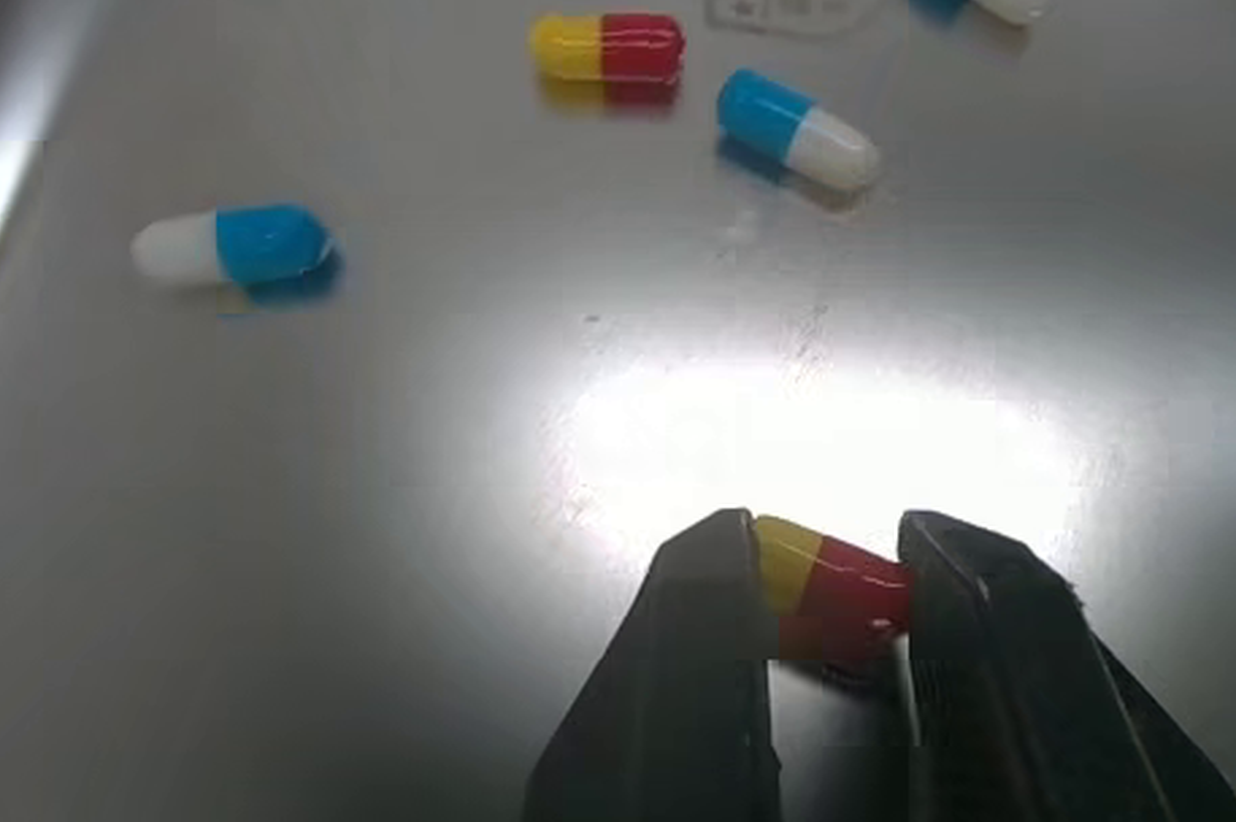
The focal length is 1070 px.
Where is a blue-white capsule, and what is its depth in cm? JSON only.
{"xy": [277, 242], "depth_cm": 11.1}
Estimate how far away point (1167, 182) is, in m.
0.128
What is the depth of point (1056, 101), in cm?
13.1
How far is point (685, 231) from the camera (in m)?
0.123
